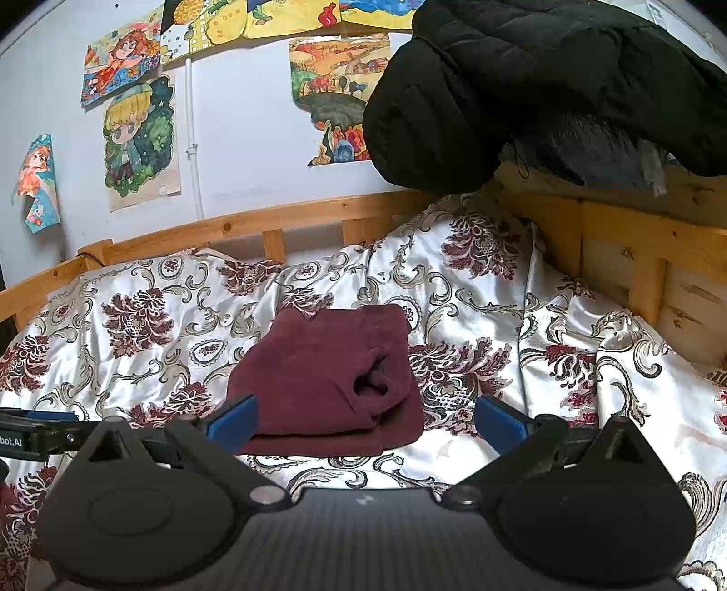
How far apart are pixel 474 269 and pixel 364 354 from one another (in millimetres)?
274

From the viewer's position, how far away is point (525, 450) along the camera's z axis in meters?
0.070

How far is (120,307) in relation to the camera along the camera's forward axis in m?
0.529

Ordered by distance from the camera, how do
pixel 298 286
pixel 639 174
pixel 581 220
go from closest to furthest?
pixel 639 174 < pixel 581 220 < pixel 298 286

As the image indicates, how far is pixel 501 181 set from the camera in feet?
2.236

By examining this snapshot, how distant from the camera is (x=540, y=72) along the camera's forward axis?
0.266m

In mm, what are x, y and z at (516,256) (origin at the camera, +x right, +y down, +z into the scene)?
(254, -103, 531)

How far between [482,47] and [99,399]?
0.765 meters

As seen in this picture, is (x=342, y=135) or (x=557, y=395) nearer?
(x=557, y=395)

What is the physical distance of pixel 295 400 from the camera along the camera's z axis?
32.6 centimetres

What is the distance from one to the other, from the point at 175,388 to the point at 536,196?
27.38 inches

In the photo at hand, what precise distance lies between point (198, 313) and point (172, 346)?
10.1cm

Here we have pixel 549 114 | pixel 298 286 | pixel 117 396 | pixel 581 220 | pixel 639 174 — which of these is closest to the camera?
pixel 639 174

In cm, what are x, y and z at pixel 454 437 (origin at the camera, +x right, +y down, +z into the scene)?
(7.9, 11.0, 28.8)

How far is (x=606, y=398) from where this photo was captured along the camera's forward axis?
0.210 m

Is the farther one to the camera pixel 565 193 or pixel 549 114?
pixel 565 193

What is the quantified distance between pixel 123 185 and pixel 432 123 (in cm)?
81.8

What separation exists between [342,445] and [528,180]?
0.584 m

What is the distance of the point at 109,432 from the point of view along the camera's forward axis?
0.065 meters

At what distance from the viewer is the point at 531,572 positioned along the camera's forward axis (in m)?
0.036

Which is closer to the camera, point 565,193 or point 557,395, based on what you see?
point 557,395

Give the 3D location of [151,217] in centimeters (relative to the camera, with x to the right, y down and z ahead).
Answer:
(-58.5, -26.7, 74.5)

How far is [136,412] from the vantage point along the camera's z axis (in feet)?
1.186
